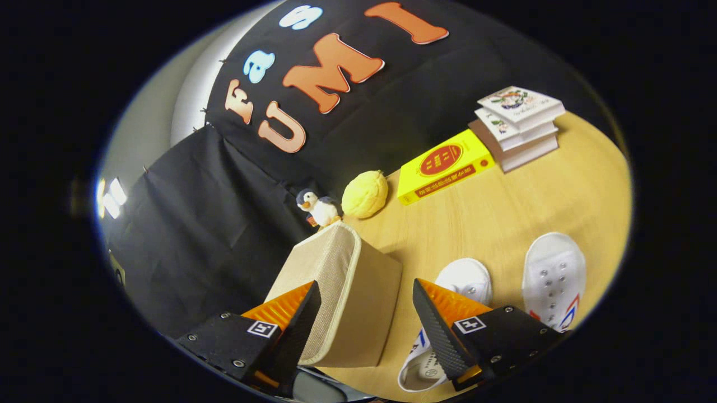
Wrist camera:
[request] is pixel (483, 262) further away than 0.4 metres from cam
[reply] no
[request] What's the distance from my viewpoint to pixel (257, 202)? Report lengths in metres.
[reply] 1.113 metres
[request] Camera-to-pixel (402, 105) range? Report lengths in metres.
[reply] 0.574 metres
